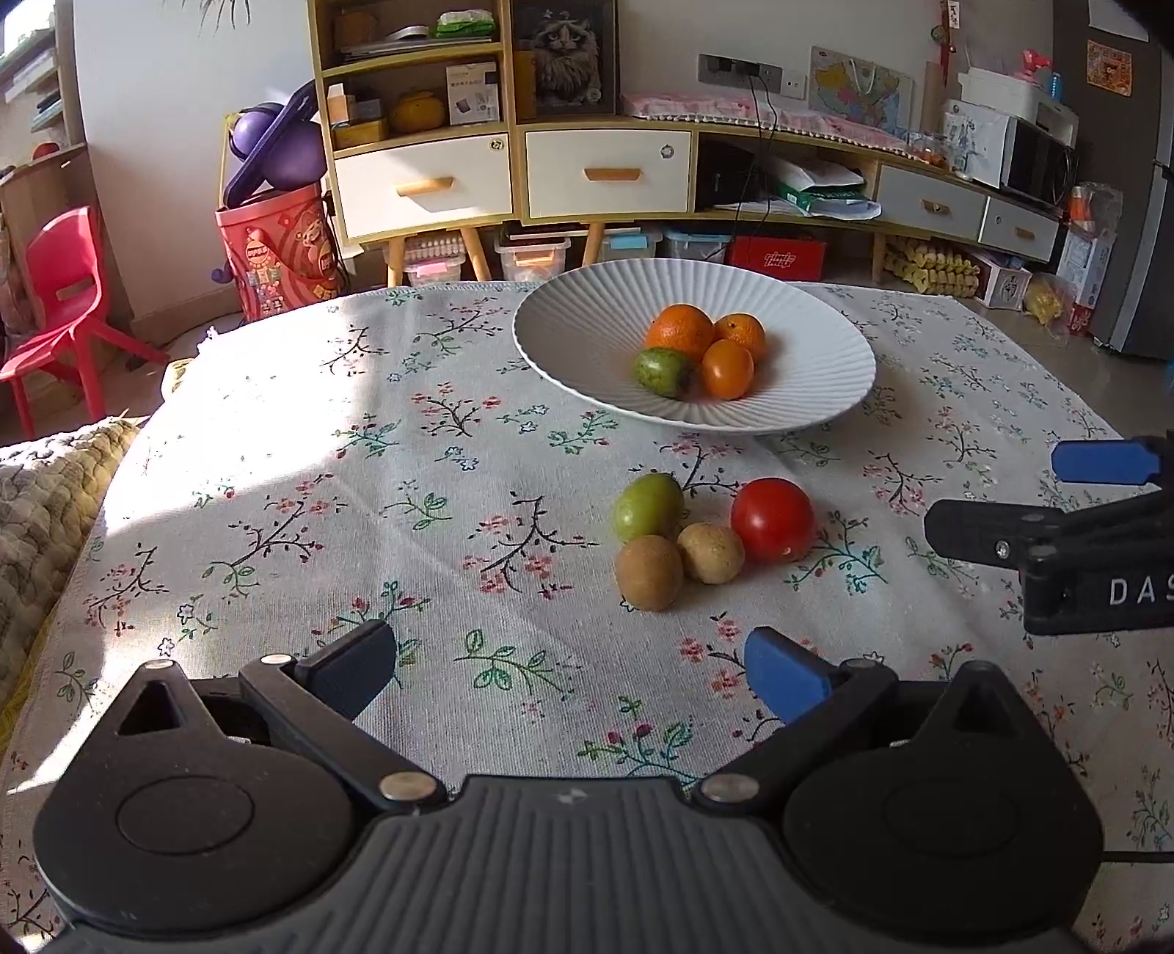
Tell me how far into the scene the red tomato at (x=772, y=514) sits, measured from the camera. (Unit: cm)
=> 20.7 centimetres.
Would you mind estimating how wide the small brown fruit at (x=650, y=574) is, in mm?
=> 25 millimetres.
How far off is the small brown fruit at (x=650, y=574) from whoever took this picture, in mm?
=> 197 millimetres.
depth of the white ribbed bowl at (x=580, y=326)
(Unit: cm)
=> 32.6 centimetres.
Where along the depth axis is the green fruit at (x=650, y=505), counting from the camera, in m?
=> 0.217 metres.
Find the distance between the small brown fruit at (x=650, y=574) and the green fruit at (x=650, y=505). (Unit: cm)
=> 3.3 centimetres.
